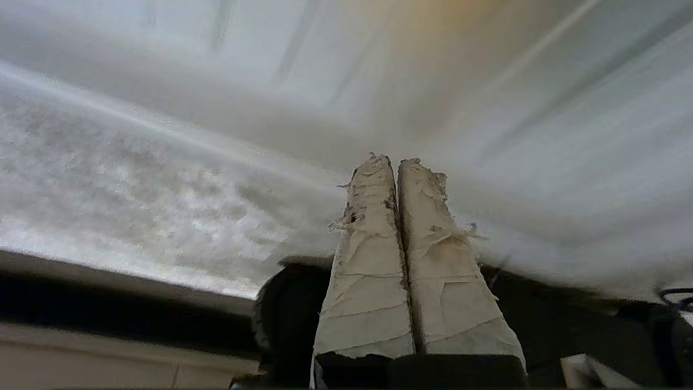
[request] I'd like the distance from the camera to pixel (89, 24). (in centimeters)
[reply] 20.7
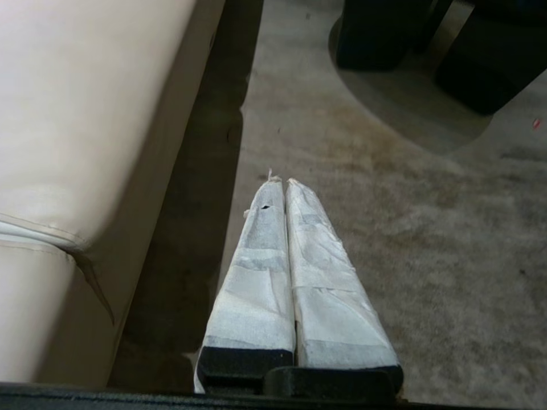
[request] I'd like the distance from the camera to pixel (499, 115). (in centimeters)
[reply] 133.5
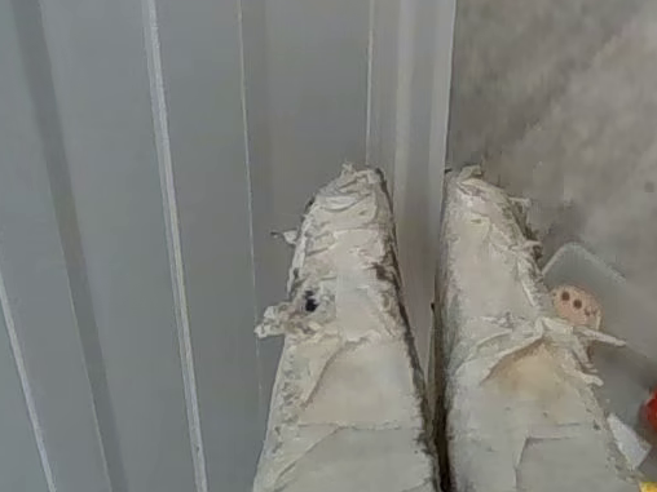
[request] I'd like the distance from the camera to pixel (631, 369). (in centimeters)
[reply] 69.9
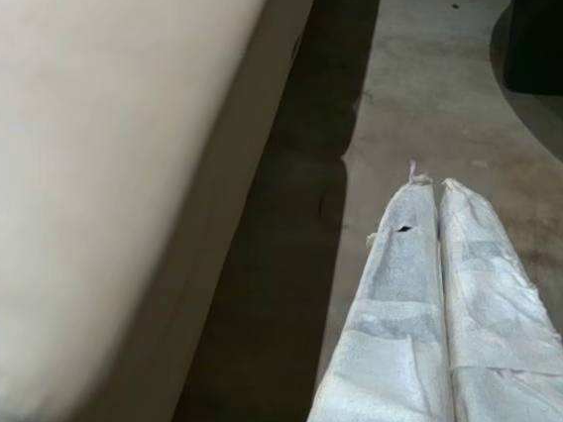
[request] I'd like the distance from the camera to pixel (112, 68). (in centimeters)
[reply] 54.9
